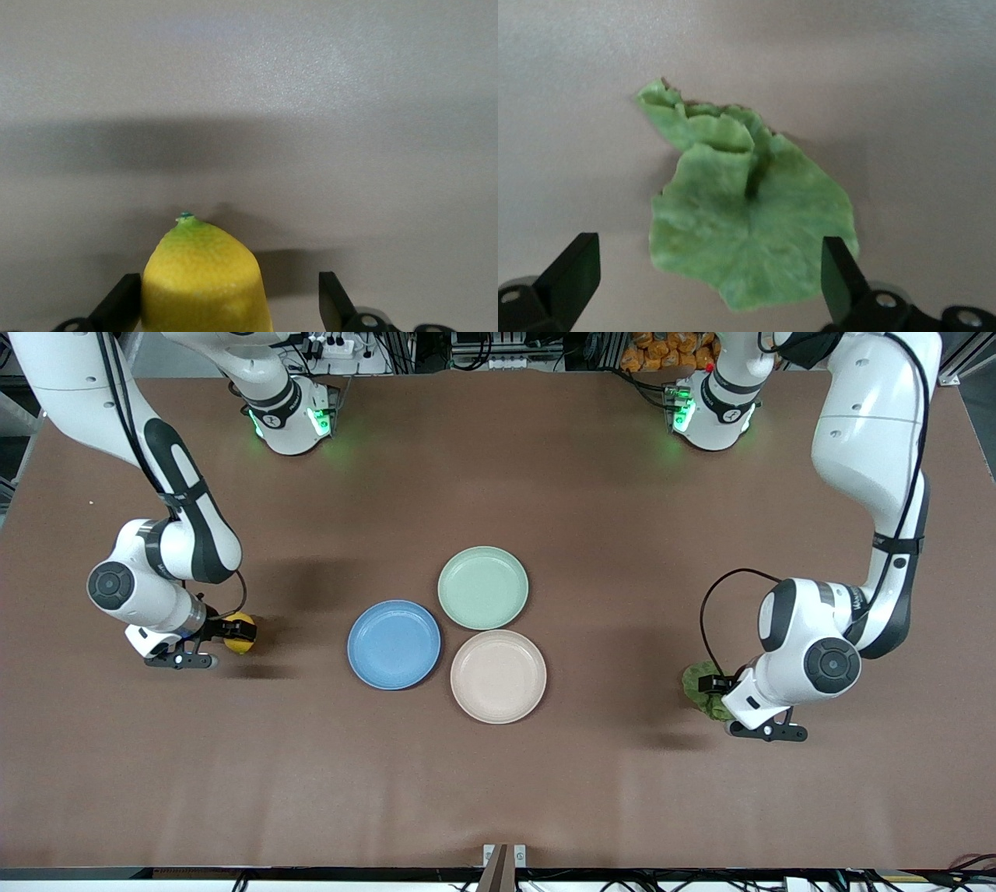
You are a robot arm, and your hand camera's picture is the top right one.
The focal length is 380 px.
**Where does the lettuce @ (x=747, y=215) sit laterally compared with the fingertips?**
Right by 1.7 cm

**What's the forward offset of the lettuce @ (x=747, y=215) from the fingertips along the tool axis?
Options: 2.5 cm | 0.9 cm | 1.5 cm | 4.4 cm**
4.4 cm

